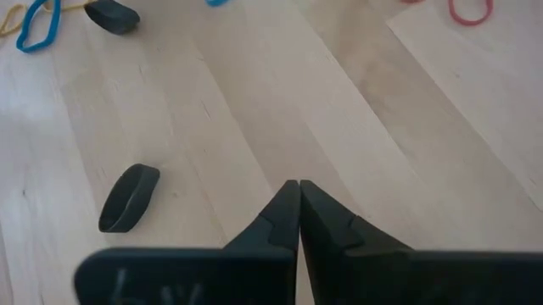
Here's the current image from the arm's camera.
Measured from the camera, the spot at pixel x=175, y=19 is 260 millimeters away.
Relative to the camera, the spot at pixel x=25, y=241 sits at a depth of 238 millimeters.
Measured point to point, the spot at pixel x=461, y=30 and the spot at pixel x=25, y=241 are 393 millimeters apart.
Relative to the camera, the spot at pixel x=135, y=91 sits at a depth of 251 millimeters.
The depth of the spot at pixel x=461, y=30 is 201 millimeters.
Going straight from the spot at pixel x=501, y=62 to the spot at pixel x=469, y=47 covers 22 millimeters.
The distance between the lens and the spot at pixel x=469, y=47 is 197 millimeters.
